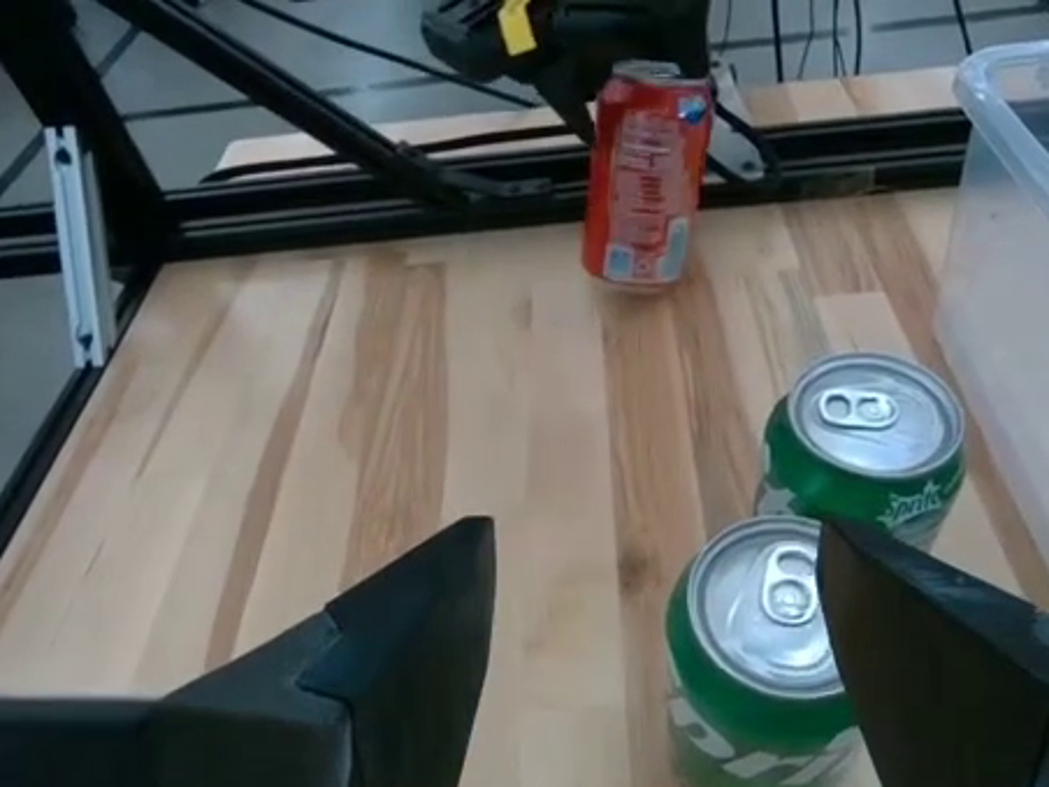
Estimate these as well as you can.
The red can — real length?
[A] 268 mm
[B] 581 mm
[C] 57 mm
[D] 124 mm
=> D
